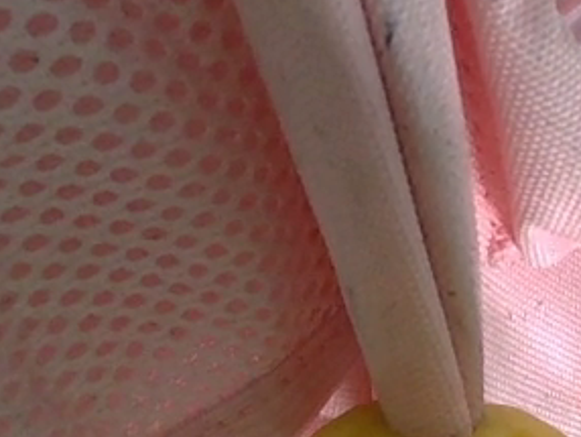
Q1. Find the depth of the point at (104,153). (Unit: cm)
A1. 7.3 cm

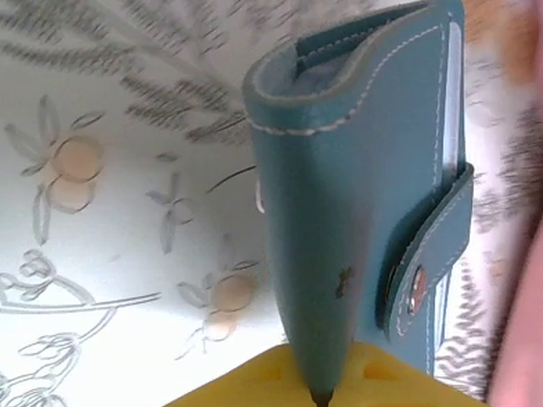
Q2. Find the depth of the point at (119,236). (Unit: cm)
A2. 13.6 cm

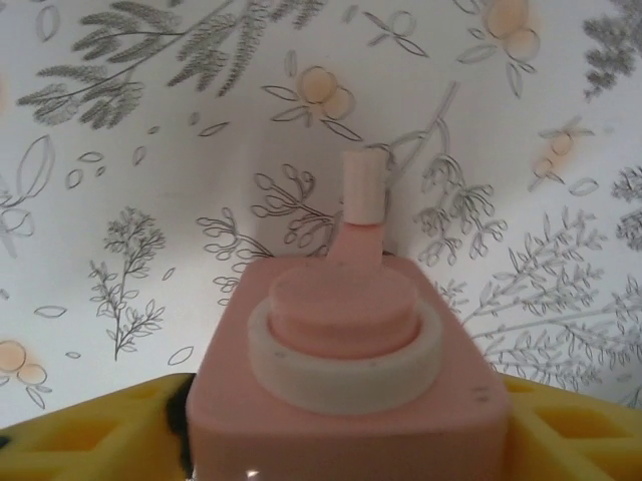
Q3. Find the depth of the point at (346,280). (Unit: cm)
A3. 7.6 cm

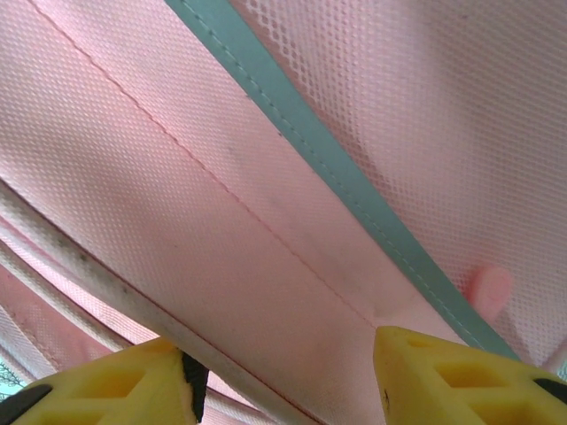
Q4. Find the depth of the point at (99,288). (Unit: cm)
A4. 7.5 cm

